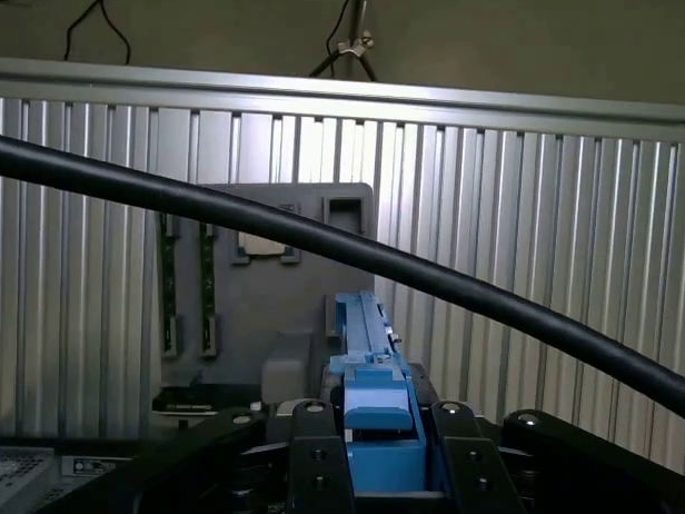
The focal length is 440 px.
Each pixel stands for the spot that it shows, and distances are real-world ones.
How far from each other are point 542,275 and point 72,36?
142.6 centimetres

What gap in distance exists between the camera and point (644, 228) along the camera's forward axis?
44.4cm

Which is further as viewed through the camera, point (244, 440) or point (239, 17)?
point (239, 17)

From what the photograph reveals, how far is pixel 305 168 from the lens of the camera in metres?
0.423

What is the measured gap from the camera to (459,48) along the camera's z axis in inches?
52.03

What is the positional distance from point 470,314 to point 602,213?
0.551 ft

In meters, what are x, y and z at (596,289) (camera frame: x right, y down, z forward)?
(0.258, 0.033, 0.442)

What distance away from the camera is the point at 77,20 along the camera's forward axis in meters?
1.253

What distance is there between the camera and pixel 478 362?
438 mm

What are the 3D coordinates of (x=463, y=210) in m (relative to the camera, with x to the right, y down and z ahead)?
(0.119, -0.045, 0.433)

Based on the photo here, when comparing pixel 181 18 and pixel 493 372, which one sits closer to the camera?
pixel 493 372

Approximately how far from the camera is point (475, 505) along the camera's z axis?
2.79 inches

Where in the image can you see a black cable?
[428,284]

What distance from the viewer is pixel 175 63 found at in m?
1.258

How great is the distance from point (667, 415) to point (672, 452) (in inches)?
1.53

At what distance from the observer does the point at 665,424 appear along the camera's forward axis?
1.471 ft

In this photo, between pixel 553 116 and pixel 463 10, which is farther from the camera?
pixel 463 10

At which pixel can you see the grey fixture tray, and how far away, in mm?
(274, 282), 417 mm

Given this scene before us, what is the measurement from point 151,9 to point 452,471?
1.524 meters
